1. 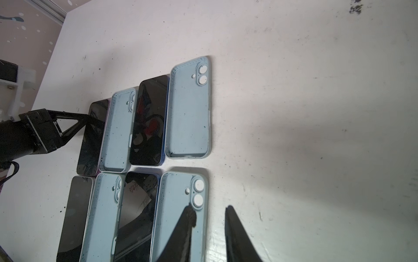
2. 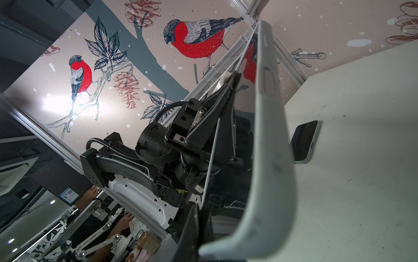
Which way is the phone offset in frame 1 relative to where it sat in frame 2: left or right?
left

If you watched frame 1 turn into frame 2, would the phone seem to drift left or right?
right

